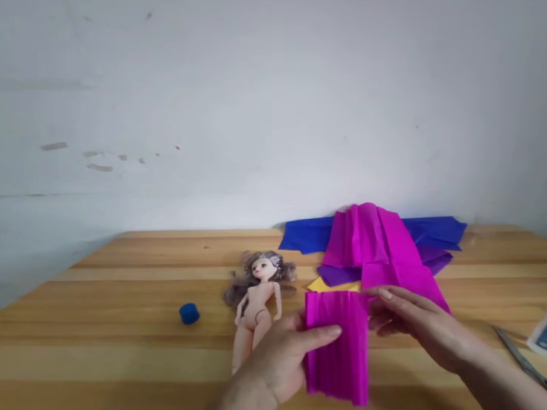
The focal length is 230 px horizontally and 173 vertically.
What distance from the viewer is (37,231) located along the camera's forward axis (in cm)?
88.4

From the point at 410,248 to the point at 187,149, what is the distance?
65.6cm

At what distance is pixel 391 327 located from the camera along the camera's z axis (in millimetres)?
324

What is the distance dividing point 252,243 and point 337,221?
25.4 cm

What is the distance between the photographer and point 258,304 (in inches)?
16.61

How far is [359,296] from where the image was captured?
299 mm

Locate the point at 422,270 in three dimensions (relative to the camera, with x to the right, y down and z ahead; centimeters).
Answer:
(30.0, 17.6, 46.2)

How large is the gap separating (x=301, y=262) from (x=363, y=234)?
0.17 m

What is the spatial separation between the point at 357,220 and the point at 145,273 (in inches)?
21.23

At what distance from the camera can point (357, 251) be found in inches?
21.15

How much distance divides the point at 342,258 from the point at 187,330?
1.104 ft

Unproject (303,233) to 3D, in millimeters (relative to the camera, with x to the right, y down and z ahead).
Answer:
(89, 107, 681)

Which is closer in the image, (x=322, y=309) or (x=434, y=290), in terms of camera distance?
(x=322, y=309)

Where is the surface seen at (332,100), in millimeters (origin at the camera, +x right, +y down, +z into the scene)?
(158, -369, 578)

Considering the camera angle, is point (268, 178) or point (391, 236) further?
point (268, 178)

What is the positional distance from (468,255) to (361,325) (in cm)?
51.0

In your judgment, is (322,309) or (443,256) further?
(443,256)

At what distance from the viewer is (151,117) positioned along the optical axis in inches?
23.77

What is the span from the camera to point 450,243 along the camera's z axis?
566mm

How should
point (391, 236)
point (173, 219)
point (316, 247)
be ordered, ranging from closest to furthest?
point (391, 236) → point (316, 247) → point (173, 219)

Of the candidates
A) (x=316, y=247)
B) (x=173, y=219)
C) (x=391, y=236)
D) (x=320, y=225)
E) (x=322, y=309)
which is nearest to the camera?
(x=322, y=309)

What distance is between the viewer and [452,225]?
0.57m

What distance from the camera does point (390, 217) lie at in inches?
24.85
